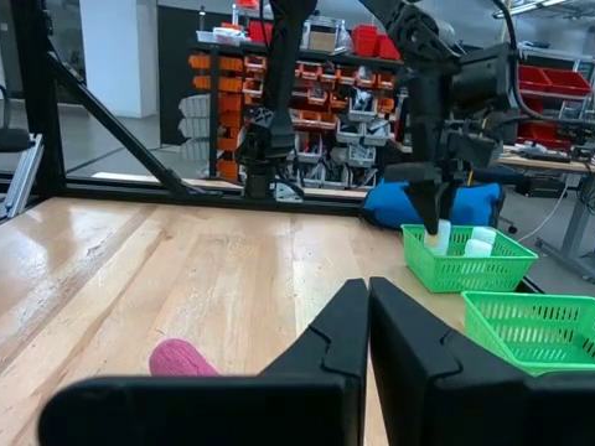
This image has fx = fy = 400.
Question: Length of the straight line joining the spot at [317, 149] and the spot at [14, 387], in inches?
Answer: Close to 84.4 in.

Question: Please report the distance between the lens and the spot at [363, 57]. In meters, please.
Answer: Estimated at 2.144 m.

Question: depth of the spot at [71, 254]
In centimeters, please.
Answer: Close to 53.1 cm.

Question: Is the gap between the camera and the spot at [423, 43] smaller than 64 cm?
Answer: yep

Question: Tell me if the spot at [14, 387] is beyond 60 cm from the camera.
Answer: nope

